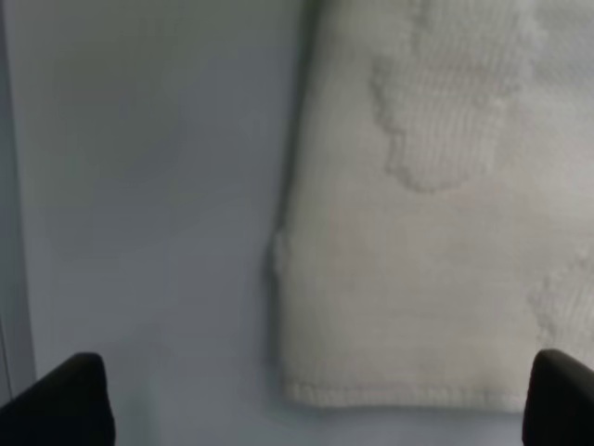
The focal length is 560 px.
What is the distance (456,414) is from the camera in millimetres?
163

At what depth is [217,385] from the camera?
165 mm

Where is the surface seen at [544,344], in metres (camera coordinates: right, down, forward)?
(0.065, 0.031, 0.151)

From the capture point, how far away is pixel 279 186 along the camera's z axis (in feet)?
0.471

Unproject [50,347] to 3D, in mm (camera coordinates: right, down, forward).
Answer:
(-72, 35, 164)

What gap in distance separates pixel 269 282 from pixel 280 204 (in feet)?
0.072

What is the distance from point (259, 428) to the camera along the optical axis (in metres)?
0.169

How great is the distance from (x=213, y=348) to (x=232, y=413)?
0.022 m

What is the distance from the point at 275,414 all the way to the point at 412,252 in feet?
0.212

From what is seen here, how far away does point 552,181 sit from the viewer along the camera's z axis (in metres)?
0.136

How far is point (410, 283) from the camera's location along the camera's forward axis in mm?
146

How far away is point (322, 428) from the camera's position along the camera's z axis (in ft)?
0.548

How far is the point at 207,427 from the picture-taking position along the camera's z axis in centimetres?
17.0

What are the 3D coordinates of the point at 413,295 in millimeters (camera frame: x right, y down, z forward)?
(30, 18, 147)

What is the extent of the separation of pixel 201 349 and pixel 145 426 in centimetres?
3.2

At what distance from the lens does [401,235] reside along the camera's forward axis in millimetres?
142

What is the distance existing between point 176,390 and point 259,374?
0.083ft

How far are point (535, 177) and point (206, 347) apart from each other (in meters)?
0.098
